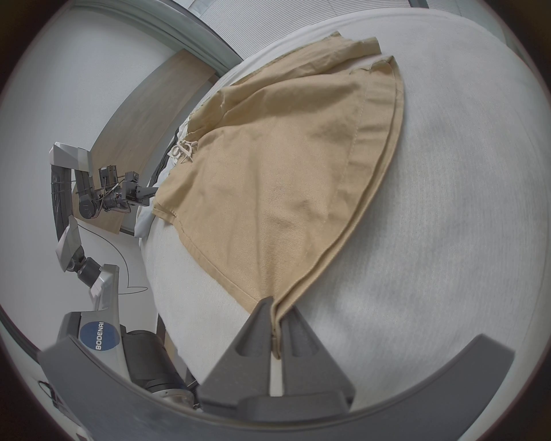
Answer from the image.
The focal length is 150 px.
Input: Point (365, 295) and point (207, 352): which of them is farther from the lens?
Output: point (207, 352)
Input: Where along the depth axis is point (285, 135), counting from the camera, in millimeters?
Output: 128
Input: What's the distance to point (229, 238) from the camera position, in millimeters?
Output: 129
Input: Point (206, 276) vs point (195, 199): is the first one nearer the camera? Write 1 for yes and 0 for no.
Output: 1
